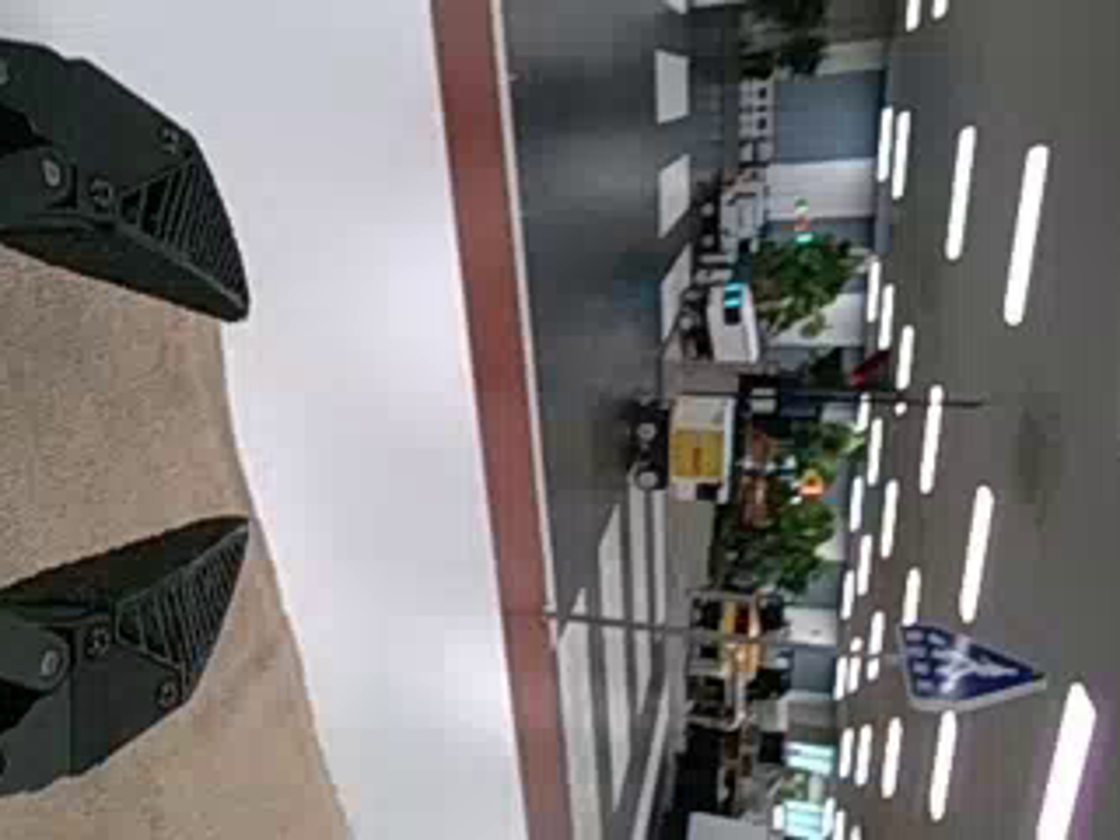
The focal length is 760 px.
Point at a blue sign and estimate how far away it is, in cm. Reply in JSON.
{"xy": [964, 670], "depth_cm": 289.3}
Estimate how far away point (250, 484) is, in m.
0.341
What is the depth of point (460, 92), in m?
2.672
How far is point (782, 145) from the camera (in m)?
12.907
